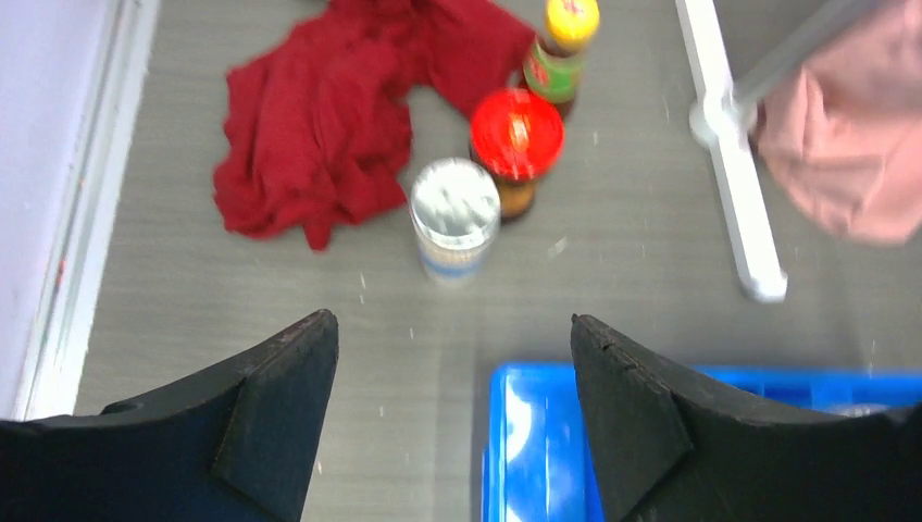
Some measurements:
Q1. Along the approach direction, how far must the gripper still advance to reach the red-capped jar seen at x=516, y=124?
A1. Roughly 203 mm

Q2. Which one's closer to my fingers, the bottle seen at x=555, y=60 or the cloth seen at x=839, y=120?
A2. The bottle

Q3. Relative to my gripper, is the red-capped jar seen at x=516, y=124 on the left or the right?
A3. Right

